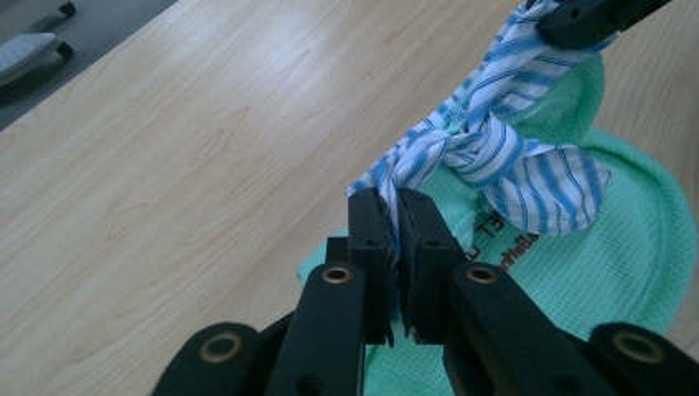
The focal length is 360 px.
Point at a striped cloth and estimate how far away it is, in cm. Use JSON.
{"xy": [538, 180], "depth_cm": 11.4}
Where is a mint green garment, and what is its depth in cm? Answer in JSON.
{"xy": [605, 274], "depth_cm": 16.4}
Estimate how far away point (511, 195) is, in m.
0.11
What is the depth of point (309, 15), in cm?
31.2
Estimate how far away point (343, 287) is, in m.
0.07
